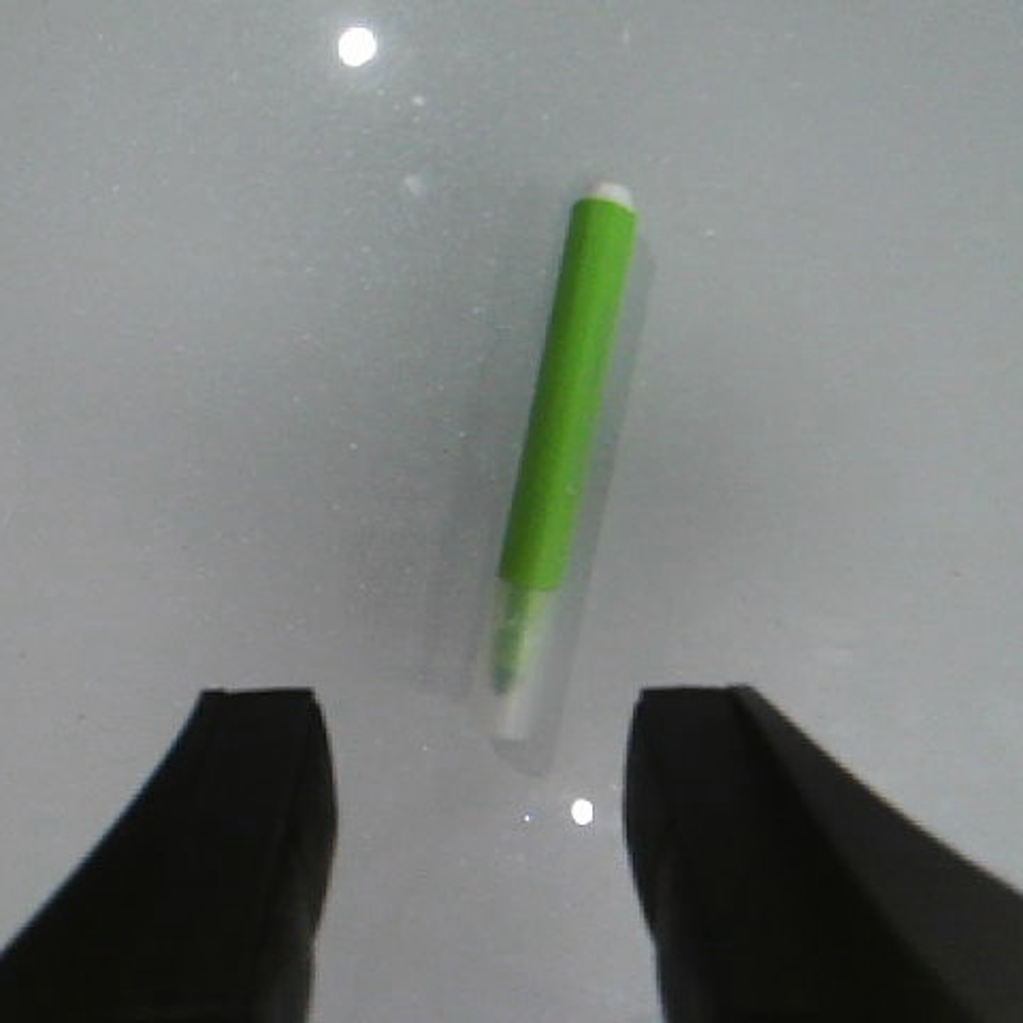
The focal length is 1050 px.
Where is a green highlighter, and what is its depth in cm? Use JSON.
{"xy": [599, 244], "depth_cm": 24.6}
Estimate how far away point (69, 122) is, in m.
0.29
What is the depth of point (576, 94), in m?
0.27
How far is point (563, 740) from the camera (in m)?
0.25
